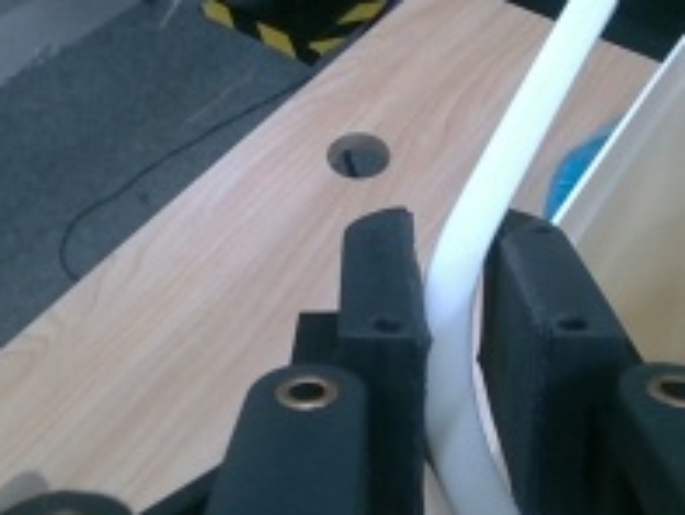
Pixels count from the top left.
Quick one: the point at (12,186) nearer the lens than the point at (679,457)? (Y/N)
N
So how far away from us is the point at (137,33) in this picture?
roughly 1599 millimeters
Is the distance from the camera to the point at (81,85) greater than the distance to the point at (620,436)? (Y/N)
Y
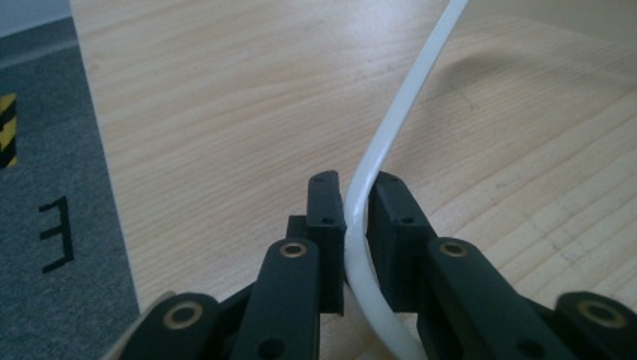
Quick one: the point at (337,182) nearer the lens than the point at (589,120)? (Y/N)
Y
So how far away from us is the point at (493,63) in this picture?
roughly 176 millimeters
Is the distance from the camera to the point at (400,57) greater than the distance to the point at (472,191)? (Y/N)
Y
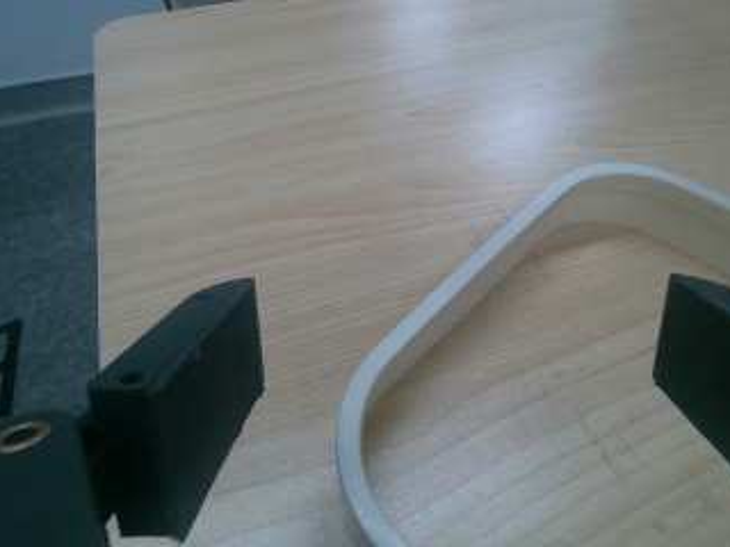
Quick one: the point at (409,144) nearer the lens than the white curved plastic handle at pixel (562,229)? (Y/N)
N
So how far away from us is the point at (589,260) in this picture?
roughly 202 millimeters
Is the distance from the camera to the point at (26,306) greater than the distance to the point at (573,343)? (Y/N)
Y
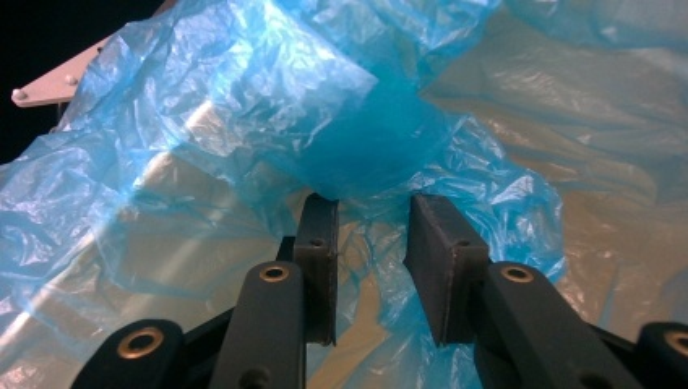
So how far away from us is the point at (148,85) in this picture?
roughly 106 millimeters
